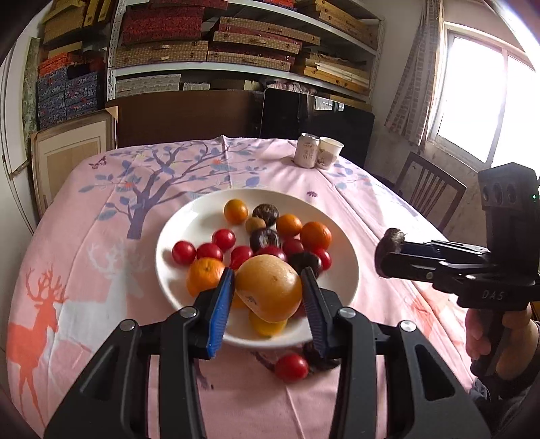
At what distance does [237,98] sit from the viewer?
1073 mm

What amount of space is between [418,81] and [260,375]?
1767 millimetres

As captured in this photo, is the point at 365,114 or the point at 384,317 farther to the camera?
the point at 365,114

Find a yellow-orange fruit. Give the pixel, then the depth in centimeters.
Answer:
(269,293), 11.4 centimeters

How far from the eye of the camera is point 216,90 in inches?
39.62

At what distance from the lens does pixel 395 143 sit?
1321 mm

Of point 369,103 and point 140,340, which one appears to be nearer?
point 140,340

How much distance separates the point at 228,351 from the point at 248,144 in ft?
1.968

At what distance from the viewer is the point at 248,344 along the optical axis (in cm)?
15.4

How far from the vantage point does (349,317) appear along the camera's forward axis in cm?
7.2

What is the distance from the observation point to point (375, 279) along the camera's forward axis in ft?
0.911

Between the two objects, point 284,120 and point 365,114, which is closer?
point 284,120

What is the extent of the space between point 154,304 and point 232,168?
376 millimetres

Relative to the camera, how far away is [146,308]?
18.7 centimetres

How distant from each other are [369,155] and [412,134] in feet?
1.609

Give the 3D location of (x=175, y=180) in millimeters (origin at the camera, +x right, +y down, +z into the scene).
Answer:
(-194, -89, 406)

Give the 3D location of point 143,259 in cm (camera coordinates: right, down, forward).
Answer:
(-16.4, 4.9, 23.7)

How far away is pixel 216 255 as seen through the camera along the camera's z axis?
23.1cm

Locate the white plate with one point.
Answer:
(178, 232)
